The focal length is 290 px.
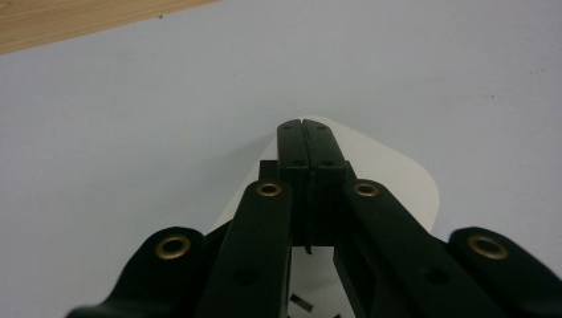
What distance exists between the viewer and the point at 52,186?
14.1 centimetres

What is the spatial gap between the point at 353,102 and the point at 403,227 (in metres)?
0.112

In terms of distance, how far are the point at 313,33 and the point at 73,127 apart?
0.502 feet

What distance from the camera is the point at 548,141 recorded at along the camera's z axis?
0.150m

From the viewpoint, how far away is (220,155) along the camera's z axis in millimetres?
148

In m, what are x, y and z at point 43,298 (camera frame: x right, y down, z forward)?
(-0.099, 0.059, 0.120)

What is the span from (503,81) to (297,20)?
0.131 m

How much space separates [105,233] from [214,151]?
0.062m

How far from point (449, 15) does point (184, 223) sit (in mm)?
213

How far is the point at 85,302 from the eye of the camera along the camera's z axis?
11.9 centimetres

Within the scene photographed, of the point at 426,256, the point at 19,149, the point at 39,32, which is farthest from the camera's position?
the point at 39,32

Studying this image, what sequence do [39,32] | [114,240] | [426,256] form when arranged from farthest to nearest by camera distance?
[39,32] → [114,240] → [426,256]

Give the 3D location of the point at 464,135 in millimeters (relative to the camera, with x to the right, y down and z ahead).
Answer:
(99, -12, 152)

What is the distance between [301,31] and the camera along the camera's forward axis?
18.8 centimetres

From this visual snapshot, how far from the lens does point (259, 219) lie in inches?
2.50

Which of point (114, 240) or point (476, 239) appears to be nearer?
point (476, 239)

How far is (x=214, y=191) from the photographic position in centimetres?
13.9

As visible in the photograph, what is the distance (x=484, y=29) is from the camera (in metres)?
0.187

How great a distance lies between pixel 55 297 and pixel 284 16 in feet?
0.649

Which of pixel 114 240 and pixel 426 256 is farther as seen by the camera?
pixel 114 240

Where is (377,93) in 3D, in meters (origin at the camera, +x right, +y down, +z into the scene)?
(0.056, -0.037, 0.165)

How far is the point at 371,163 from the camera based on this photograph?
0.112 meters

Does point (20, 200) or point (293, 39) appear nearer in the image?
point (20, 200)
